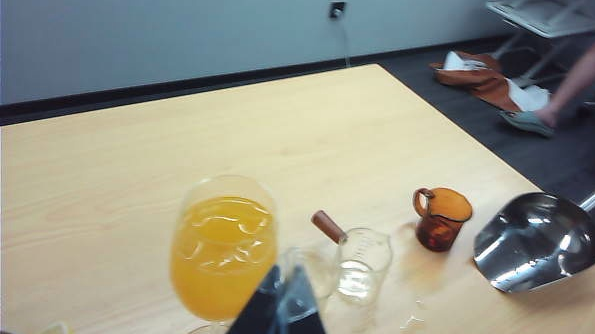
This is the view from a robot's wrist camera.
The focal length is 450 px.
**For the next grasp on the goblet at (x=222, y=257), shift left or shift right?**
My answer: left.

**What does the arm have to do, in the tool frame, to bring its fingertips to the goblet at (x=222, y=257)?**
It's 6.1 cm left, 15.3 cm down and 14.6 cm forward.

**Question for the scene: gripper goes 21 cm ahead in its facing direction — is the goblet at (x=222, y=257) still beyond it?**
No.

